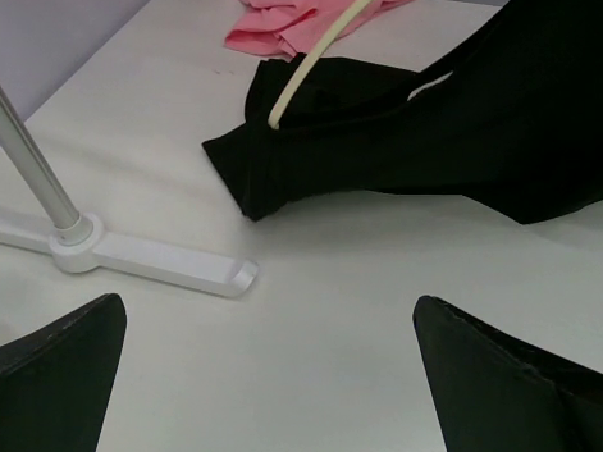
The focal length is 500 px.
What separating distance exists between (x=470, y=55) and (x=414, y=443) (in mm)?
263

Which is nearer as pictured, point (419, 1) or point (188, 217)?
point (188, 217)

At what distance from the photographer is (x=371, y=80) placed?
597 millimetres

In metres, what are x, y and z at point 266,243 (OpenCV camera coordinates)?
(-0.033, 0.017, 0.472)

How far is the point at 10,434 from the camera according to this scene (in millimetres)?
82

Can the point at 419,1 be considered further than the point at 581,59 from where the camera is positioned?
Yes

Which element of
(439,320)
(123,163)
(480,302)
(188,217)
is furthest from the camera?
(123,163)

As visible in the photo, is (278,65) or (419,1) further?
(419,1)

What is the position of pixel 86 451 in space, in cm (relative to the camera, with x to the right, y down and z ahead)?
(-5.1, 5.4, 11.4)

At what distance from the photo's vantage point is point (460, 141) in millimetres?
360

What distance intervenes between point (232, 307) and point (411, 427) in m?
0.176

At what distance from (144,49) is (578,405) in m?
0.732

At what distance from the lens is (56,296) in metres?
0.462

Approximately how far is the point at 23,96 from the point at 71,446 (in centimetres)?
64.2

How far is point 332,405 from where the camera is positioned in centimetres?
37.4

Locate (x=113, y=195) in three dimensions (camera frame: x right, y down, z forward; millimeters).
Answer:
(-204, -33, 534)

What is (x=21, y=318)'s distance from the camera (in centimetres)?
45.2

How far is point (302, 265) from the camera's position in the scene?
0.453 meters

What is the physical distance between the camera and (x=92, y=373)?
0.390ft

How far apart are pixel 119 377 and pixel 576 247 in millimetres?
404

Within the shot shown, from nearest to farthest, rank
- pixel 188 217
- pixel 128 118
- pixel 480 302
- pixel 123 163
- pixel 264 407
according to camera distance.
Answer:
1. pixel 264 407
2. pixel 480 302
3. pixel 188 217
4. pixel 123 163
5. pixel 128 118

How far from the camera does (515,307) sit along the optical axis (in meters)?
0.407

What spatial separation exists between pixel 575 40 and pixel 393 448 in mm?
287
